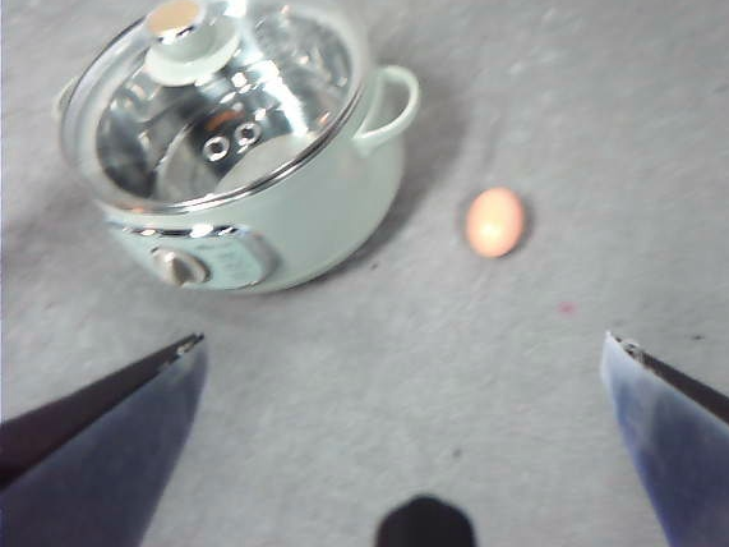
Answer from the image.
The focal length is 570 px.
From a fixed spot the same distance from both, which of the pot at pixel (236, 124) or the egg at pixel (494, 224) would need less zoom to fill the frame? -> the pot
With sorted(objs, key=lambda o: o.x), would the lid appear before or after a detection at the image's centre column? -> before
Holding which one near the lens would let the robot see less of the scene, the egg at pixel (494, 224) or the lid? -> the lid
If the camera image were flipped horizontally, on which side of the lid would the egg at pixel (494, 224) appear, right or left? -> left
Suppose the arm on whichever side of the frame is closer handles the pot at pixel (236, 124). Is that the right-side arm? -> no
